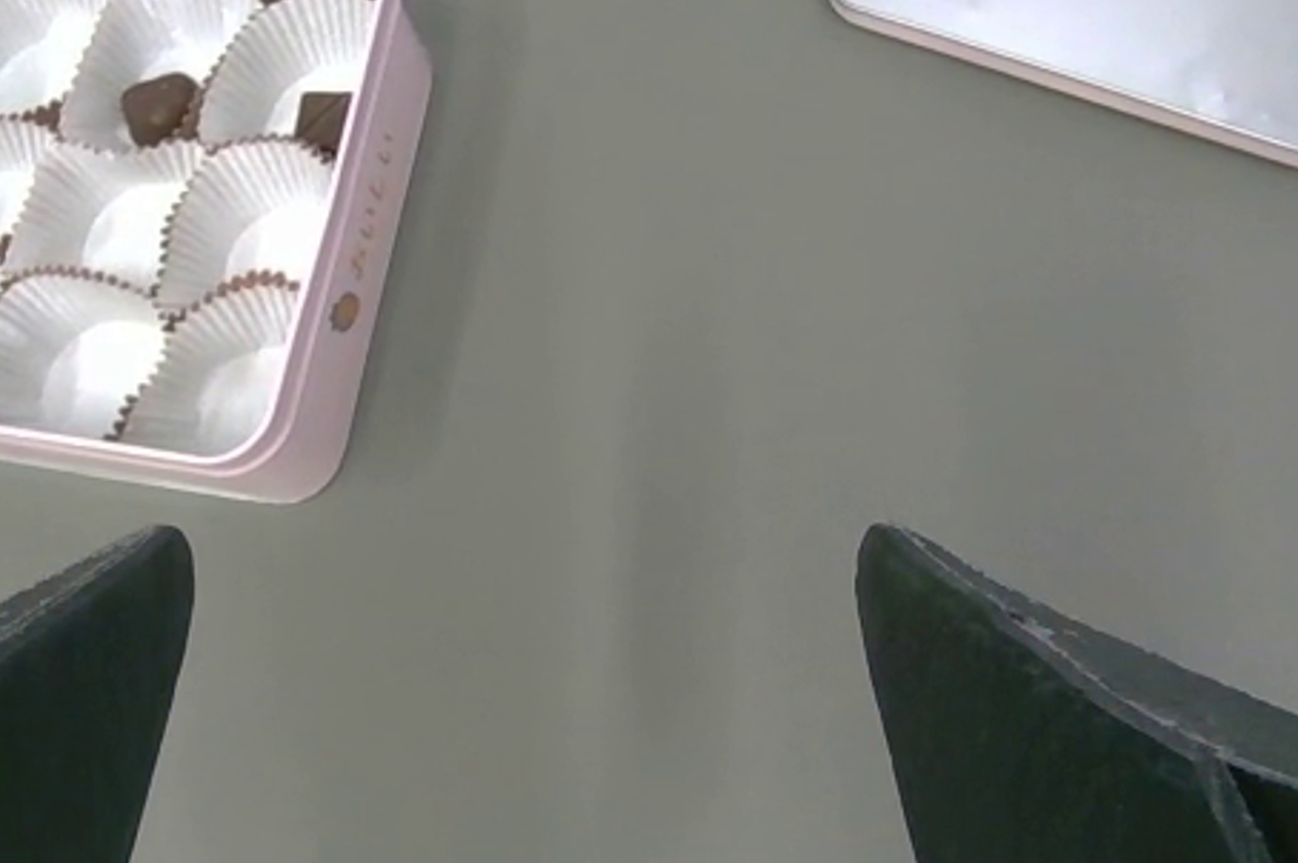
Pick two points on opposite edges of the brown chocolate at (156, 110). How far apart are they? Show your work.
Physical span ≈ 2.6 cm
Edges: (127, 120), (193, 98)
Apparent span = √((193 − 127)² + (120 − 98)²) = 70 px
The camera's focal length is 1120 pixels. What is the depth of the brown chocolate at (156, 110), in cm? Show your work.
Depth = focal length × physical span / apparent span = 1120 × 2.6 / 70 = 41.6 cm
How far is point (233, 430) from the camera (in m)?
0.369
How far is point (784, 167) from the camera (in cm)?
37.7
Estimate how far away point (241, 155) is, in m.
0.377
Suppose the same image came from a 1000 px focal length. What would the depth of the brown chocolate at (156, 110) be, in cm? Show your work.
Depth = focal length × physical span / apparent span = 1000 × 2.6 / 70 = 37.1 cm
